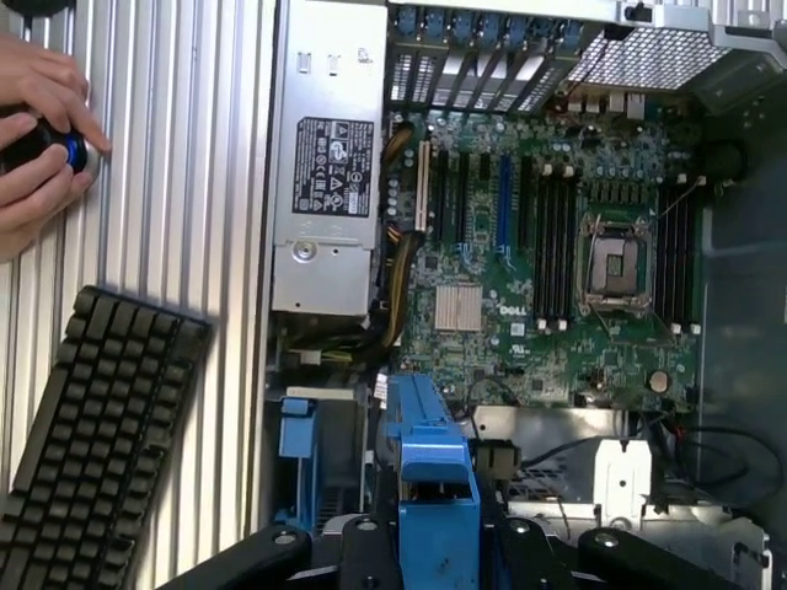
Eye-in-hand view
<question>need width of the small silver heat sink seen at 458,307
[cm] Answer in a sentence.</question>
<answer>Side to side, the width of the small silver heat sink seen at 458,307 is about 4.5 cm.</answer>
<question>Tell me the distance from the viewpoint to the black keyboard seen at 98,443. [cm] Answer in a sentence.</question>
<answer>Seen from the camera, the black keyboard seen at 98,443 lies at a depth of 43.9 cm.</answer>
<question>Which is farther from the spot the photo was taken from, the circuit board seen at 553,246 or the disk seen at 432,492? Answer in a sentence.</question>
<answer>Depth comparison of the circuit board seen at 553,246 and the disk seen at 432,492: the farther is the circuit board.</answer>
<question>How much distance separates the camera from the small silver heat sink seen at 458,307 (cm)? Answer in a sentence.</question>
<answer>The small silver heat sink seen at 458,307 has a depth from the camera of 46.5 cm.</answer>
